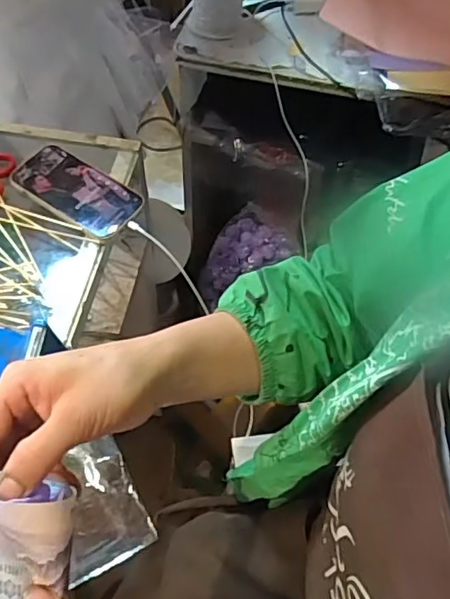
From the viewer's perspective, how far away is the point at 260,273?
0.387 meters

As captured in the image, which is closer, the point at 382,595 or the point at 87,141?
the point at 382,595

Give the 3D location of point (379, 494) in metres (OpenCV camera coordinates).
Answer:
(0.073, 0.092, 0.269)

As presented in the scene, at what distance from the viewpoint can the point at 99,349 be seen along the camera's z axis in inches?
12.38

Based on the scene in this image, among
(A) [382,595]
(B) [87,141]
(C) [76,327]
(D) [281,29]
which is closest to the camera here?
(A) [382,595]

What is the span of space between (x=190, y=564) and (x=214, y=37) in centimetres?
70.3

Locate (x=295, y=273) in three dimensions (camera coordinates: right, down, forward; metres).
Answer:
(0.053, -0.020, 0.411)

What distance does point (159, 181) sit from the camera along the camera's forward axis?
1639mm

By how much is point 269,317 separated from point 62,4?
1.630ft

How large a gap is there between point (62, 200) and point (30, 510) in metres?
0.377

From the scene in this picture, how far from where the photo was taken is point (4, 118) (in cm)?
73.4

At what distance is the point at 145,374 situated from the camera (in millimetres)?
312

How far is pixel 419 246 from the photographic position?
323 mm

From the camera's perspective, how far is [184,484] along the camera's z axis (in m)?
1.173

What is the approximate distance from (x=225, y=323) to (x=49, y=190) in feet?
1.029

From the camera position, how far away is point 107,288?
726 mm

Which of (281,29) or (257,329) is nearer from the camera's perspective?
(257,329)

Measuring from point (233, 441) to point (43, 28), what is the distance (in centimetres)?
56.9

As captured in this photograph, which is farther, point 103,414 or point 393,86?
point 393,86

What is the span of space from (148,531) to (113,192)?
0.339 metres

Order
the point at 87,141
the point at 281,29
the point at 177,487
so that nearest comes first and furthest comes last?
the point at 87,141 < the point at 281,29 < the point at 177,487

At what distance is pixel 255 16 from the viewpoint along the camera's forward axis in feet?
2.773

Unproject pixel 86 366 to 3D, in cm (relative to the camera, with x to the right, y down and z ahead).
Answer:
(-7.8, 3.7, 30.3)
